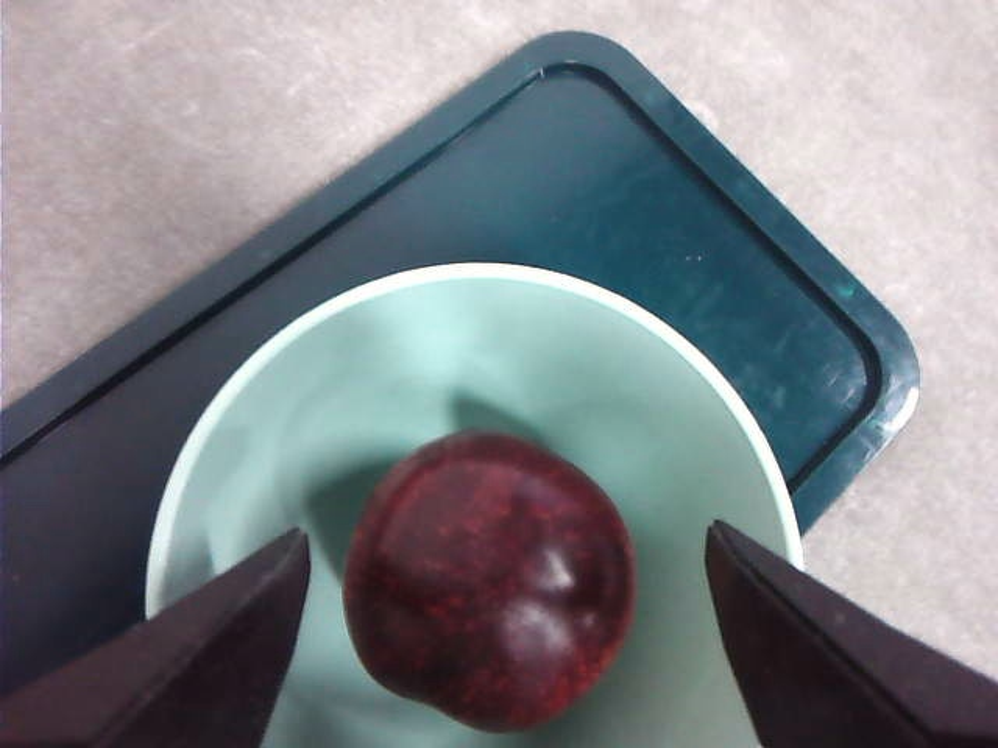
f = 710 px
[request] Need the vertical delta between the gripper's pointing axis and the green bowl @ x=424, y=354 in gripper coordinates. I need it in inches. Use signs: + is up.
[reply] +0.7
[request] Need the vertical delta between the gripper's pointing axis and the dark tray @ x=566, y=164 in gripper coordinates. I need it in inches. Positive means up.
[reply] +2.2
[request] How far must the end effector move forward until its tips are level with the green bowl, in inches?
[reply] 2.1
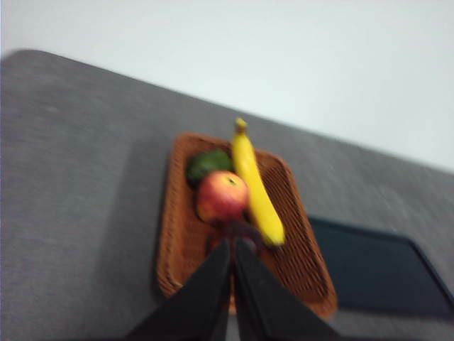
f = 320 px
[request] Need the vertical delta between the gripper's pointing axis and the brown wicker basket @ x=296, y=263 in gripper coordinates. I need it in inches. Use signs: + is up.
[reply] -7.1
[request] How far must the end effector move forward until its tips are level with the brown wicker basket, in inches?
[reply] 9.2
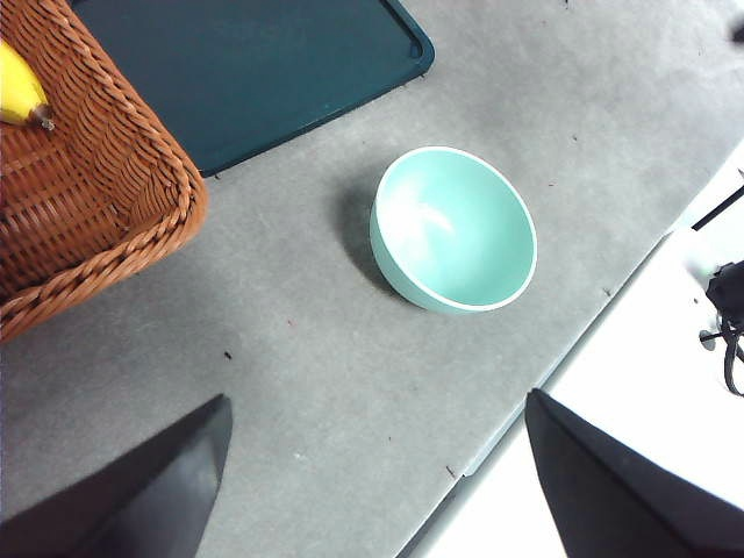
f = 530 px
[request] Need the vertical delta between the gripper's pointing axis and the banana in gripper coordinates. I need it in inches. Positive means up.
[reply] +2.4
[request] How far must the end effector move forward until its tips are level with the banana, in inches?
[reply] 7.4
